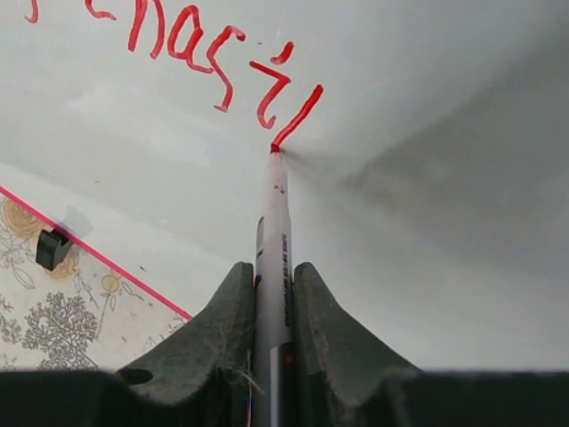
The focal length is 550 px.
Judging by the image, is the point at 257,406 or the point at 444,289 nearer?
the point at 257,406

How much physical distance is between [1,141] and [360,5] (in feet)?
0.81

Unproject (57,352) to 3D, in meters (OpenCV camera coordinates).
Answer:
(-0.160, 0.098, 0.383)

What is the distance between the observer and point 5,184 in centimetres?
34.8

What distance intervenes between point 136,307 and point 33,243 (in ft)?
0.29

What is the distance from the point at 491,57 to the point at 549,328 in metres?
0.10

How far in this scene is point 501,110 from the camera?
13.4 centimetres

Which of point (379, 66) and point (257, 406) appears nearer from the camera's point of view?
point (257, 406)

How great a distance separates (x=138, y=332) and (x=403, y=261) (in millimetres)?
237

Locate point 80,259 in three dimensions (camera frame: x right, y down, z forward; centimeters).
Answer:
(-14.1, 3.1, 37.8)

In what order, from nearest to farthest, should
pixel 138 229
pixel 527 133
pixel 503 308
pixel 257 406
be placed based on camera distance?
pixel 257 406, pixel 527 133, pixel 503 308, pixel 138 229

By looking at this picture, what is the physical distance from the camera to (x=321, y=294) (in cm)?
11.8

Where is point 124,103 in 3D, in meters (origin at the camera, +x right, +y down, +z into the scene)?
(-0.064, -0.044, 0.217)

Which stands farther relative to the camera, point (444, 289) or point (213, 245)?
point (213, 245)

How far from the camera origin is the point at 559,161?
136mm

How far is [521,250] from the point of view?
0.16 meters

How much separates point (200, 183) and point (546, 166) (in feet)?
0.44

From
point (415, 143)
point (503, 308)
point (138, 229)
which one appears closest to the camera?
point (415, 143)

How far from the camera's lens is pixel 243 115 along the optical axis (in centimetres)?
18.5

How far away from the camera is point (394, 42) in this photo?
136mm

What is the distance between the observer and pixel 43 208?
1.131ft

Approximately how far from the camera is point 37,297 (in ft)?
1.26

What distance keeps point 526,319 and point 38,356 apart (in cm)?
33.3
